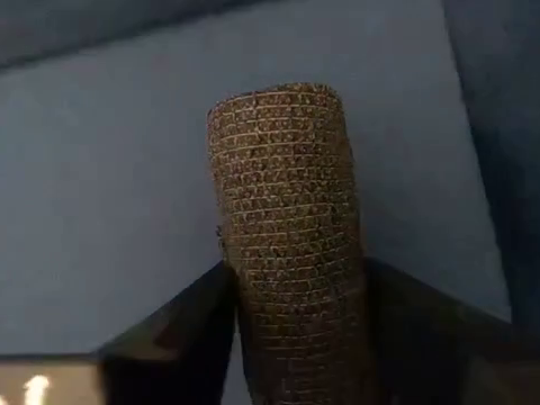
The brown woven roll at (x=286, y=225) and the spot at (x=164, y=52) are 10.2 cm apart.
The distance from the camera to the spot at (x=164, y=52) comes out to 14.8 cm.
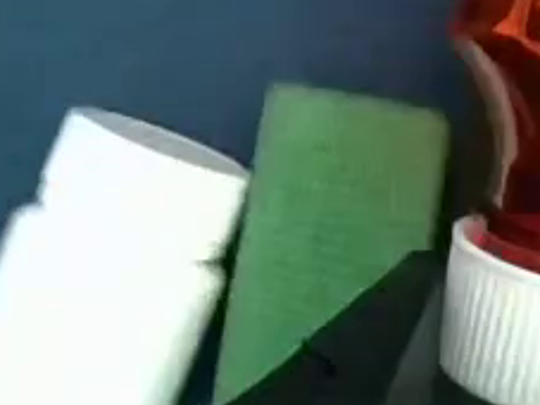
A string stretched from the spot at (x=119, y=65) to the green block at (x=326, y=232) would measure 6.5 cm.
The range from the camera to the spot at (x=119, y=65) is 16.9 cm.
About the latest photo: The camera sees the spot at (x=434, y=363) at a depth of 8.9 cm.
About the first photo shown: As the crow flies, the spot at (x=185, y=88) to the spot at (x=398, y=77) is 8.3 cm.
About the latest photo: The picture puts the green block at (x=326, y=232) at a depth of 12.8 cm.
